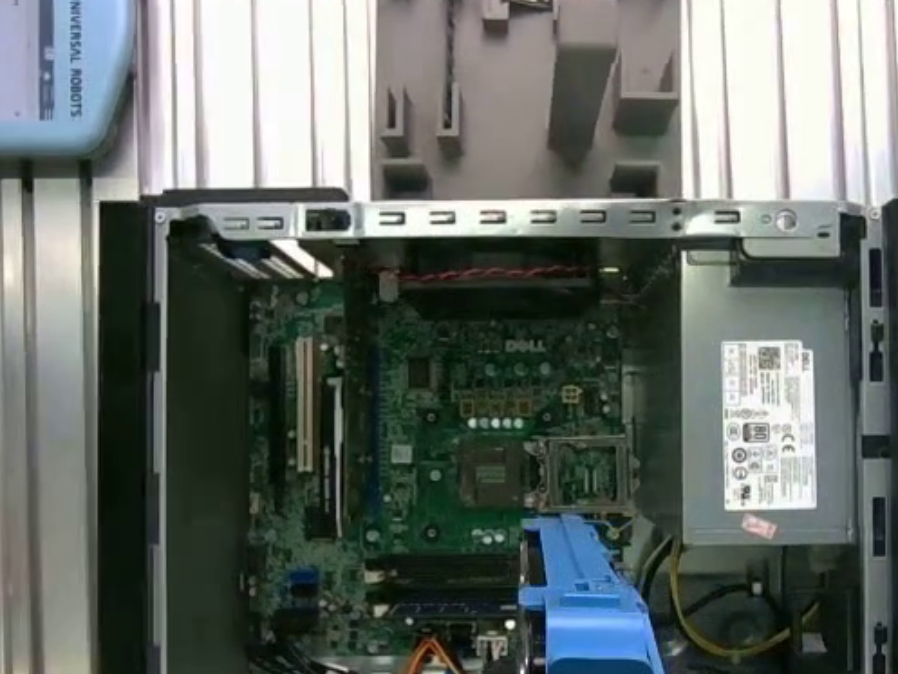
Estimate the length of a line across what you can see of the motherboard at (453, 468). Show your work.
Real span ~ 24.6 cm
Edges: (249, 466), (632, 471)
Apparent span = sqrt((632 - 249)**2 + (471 - 466)**2) = 383 px
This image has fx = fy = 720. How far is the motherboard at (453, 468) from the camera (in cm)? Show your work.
Depth = focal length * real span / apparent span = 720 * 24.6 / 383 = 46.2 cm
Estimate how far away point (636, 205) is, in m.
0.315
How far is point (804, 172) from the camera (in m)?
0.493
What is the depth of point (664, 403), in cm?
37.2
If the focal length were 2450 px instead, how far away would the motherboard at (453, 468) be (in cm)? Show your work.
Depth = focal length * real span / apparent span = 2450 * 24.6 / 383 = 157.4 cm
